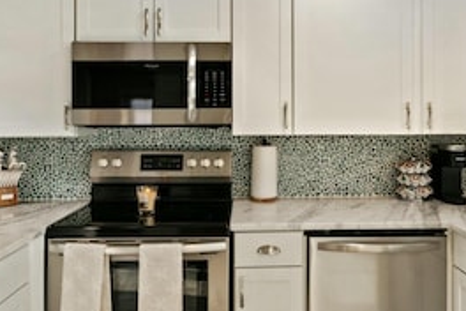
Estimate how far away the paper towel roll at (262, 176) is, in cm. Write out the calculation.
Endpoints: (265, 143), (263, 202)
Actual size ≈ 31.4 cm
Size in pixels = √((265 − 263)² + (202 − 143)²) = 59 px
Focal length ≈ 530 px
Distance from the camera = focal length × actual size / size in pixels = 530 × 31.4 / 59 = 282.1 cm
